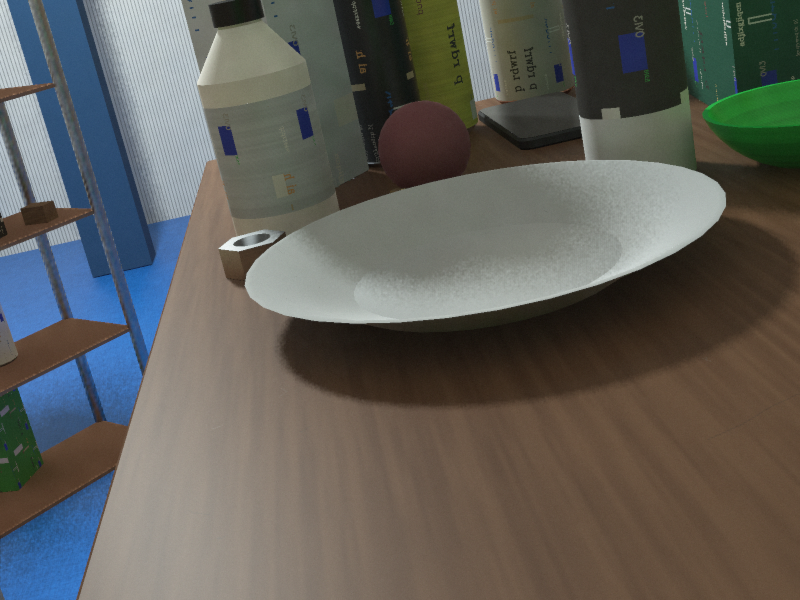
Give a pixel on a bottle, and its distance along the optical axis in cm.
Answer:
(264, 124), 62.0 cm

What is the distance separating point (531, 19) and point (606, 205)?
364 mm

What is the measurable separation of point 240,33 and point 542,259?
0.237 m

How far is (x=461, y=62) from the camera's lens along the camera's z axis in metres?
0.804

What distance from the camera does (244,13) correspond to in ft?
2.028

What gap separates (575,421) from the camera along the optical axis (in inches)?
13.94

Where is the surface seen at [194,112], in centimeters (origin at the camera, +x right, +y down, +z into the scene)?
(-66.7, -60.8, 354.2)

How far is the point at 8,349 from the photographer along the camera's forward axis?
1828 mm

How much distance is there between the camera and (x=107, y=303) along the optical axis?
285.2 cm

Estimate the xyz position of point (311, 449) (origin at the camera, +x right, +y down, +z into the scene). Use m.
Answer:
(-0.030, 0.051, 0.374)

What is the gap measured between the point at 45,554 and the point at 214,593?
146.3 cm

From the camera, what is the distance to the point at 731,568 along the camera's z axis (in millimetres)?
266

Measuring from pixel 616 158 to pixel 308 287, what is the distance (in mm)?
193

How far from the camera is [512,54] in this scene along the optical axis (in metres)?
0.874

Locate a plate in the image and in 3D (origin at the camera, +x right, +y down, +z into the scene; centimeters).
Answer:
[486,245], at (4.3, -2.7, 53.8)

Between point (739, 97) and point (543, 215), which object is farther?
point (739, 97)

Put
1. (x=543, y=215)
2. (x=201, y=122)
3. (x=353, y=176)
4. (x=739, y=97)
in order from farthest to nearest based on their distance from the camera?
(x=201, y=122) > (x=353, y=176) > (x=739, y=97) > (x=543, y=215)

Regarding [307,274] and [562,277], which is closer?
[562,277]

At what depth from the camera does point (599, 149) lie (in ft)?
1.954
